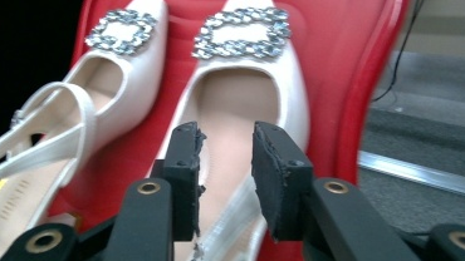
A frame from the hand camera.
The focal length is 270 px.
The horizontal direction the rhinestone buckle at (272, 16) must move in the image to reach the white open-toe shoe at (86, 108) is left.
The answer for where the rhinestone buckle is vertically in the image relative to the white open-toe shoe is up.
